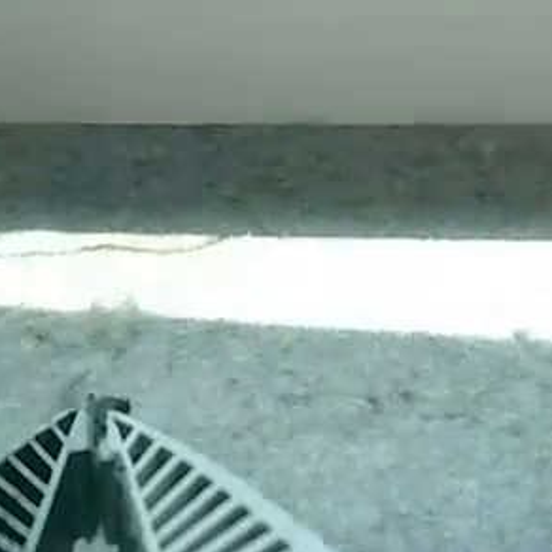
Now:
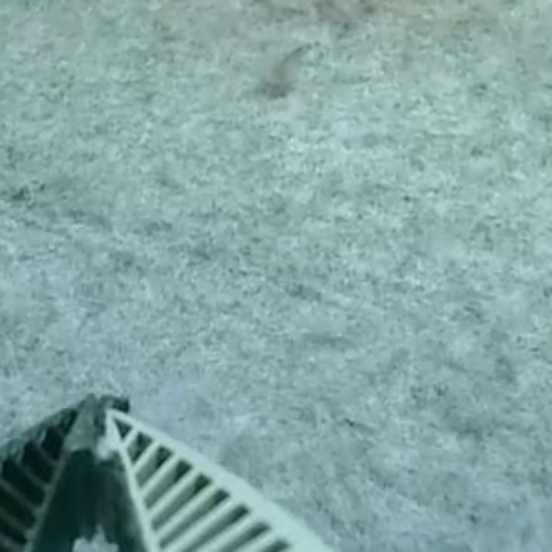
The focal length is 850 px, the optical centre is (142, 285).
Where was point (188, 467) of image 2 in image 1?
on the gripper
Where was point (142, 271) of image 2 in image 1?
out of view
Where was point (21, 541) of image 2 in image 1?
on the gripper
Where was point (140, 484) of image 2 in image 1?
on the gripper
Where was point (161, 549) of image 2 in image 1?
on the gripper
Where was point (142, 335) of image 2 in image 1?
out of view
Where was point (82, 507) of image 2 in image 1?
on the gripper
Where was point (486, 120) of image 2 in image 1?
[240, 408]
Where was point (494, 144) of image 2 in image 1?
[249, 427]
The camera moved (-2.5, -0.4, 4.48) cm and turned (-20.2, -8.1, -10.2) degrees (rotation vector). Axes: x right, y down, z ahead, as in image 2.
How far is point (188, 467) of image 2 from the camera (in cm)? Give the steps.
Match in image 1: it moves with the camera, so can't triangulate
Estimated depth: about 11.2 cm
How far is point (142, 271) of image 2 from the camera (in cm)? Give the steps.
Match in image 1: out of view, so can't triangulate
Estimated depth: about 25.7 cm
